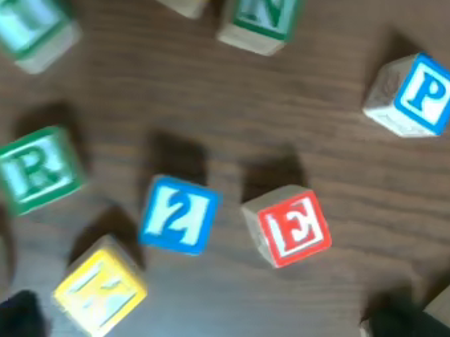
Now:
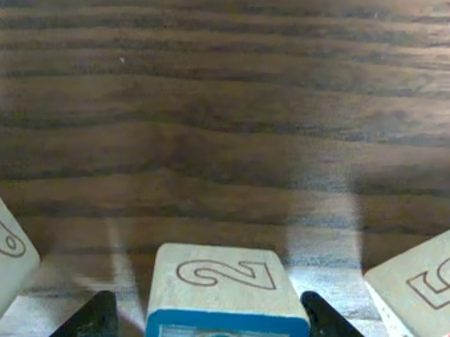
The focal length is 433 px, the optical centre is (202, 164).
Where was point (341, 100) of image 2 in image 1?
[232, 120]
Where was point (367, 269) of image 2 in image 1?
[242, 203]
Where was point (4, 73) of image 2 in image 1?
[83, 92]
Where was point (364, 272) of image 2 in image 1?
[241, 204]
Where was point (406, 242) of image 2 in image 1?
[261, 190]
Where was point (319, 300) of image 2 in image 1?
on the gripper
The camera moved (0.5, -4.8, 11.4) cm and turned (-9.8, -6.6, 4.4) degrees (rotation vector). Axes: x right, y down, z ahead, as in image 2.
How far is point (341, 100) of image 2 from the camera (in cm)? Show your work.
Same point in image 1: (232, 120)
Lens distortion: small
With the camera's turn undone = (232, 120) rotated by (9.8, 6.6, -4.4) degrees = (278, 38)
Parallax in x = 278 - 341 = -63 px
Pixels from centre = 278 - 202 = 76 px
Depth = (focal length * move right - pixels from centre * move ahead) / parallax = (433 * 0.5 - 76 * 11.4) / (-63) = (216.5 - 866.4) / (-63) = -649.9 / (-63) = 10.3 cm
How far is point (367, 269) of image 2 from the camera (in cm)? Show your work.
Same point in image 1: (242, 203)
Lens distortion: small
With the camera's turn undone = (242, 203) rotated by (9.8, 6.6, -4.4) degrees = (293, 124)
Parallax in y = 124 - 269 = -145 px
Pixels from centre = 124 - 164 = -40 px
Depth = (focal length * move down - pixels from centre * move ahead) / parallax = (433 * (-4.8) - (-40) * 11.4) / (-145) = (-2078.4 - (-456)) / (-145) = -1622.4 / (-145) = 11.2 cm
